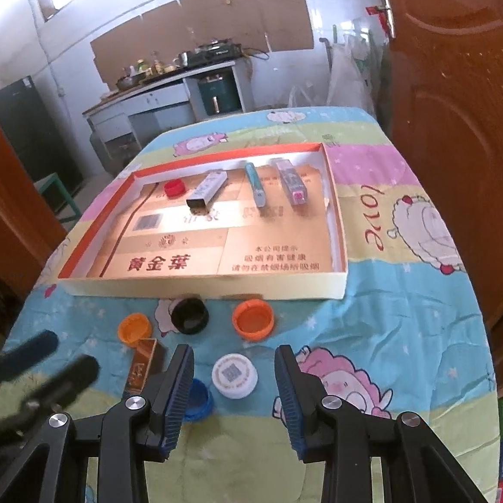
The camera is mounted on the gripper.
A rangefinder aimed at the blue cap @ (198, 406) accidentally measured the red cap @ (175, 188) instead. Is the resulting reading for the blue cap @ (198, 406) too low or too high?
too high
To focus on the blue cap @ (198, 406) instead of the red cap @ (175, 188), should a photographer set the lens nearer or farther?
nearer
